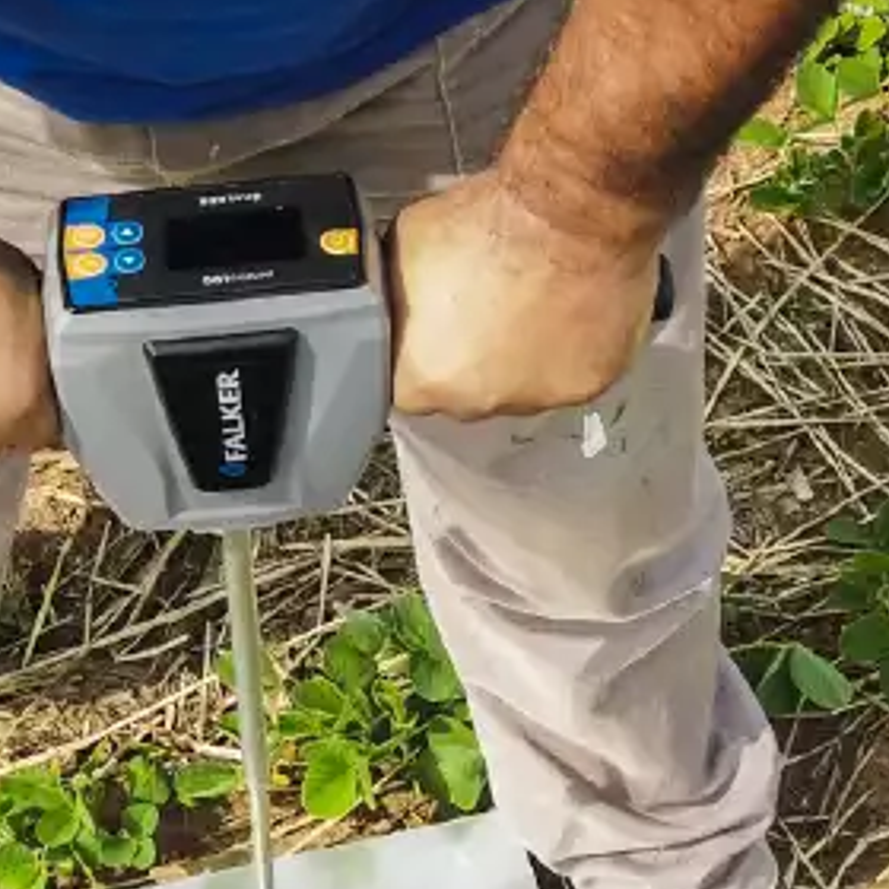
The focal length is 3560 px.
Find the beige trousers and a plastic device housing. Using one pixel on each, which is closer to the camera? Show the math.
Beige trousers: pixel (493, 503), depth ≈ 184.3 cm
Plastic device housing: pixel (220, 350), depth ≈ 148.9 cm
Comparison: 148.9 < 184.3
Answer: plastic device housing
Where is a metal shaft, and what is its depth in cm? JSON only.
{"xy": [261, 792], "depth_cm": 183.8}
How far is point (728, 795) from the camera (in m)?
1.992
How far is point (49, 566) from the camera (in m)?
2.329
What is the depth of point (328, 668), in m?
2.216
